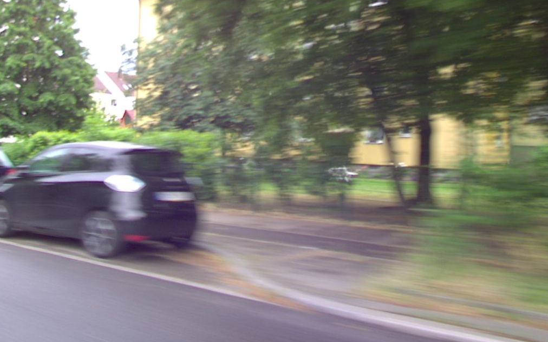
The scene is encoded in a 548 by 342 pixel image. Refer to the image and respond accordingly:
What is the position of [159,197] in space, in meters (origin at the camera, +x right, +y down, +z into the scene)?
(-1.50, 0.34, 6.96)

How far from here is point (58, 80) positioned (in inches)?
1150

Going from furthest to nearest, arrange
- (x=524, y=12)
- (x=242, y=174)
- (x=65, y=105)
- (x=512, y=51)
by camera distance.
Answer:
(x=65, y=105), (x=242, y=174), (x=512, y=51), (x=524, y=12)

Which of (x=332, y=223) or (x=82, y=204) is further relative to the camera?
(x=332, y=223)

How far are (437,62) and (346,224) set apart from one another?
3.94 m

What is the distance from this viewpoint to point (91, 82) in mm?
32344

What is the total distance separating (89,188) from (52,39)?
2720 centimetres

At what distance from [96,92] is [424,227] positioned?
24600mm

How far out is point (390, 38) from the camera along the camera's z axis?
43.5ft

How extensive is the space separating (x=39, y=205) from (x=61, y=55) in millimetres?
28620

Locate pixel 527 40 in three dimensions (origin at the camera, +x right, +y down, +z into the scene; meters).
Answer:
(5.04, -2.57, 11.48)

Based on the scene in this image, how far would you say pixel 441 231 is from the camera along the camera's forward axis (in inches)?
437

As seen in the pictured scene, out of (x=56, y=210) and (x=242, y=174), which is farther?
(x=242, y=174)

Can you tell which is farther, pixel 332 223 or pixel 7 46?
pixel 7 46

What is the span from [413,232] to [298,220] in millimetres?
2701

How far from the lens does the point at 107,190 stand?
677 centimetres

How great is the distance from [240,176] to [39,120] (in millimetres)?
20300

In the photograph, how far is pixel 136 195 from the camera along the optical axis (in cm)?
677

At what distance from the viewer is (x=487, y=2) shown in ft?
27.9

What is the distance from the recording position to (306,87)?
1438cm

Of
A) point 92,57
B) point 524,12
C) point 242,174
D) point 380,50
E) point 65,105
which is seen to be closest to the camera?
point 524,12

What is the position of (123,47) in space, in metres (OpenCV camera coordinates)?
(-7.08, -5.64, 24.46)

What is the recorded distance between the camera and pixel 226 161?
1489 cm
